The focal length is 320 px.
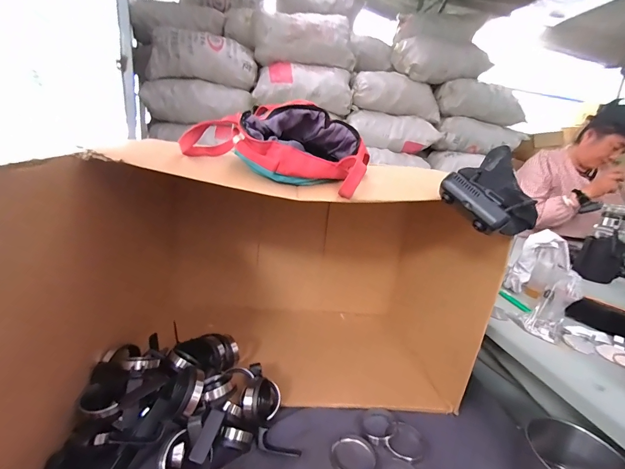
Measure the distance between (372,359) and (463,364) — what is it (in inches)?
12.52

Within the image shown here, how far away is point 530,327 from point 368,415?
13.42 inches

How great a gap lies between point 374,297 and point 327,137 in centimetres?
51.5

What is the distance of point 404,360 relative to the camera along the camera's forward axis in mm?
838

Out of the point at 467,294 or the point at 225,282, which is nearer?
the point at 467,294

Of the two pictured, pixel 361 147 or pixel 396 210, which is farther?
pixel 396 210

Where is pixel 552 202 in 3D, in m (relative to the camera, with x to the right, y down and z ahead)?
(0.999, -0.135, 1.320)

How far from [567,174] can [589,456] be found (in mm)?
1276

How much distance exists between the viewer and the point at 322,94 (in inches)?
103.06

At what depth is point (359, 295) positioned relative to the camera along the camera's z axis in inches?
36.22

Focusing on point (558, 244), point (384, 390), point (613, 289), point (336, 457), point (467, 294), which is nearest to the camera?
point (336, 457)

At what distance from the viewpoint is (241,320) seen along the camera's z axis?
79.6 centimetres

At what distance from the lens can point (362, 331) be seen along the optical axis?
0.90 m

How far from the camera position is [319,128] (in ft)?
1.84

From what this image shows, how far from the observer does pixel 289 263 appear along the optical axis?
916 mm

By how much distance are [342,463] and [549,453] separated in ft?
1.07

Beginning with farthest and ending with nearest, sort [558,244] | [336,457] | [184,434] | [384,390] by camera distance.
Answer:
[384,390] > [558,244] > [336,457] > [184,434]

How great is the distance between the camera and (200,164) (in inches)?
19.91

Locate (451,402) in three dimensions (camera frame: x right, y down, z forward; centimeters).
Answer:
(27.2, 32.9, 61.9)

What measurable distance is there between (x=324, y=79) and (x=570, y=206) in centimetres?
194.9

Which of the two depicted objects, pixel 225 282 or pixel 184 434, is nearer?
pixel 184 434

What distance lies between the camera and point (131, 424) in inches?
18.92

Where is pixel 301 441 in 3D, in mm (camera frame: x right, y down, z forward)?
(-18, 348, 531)
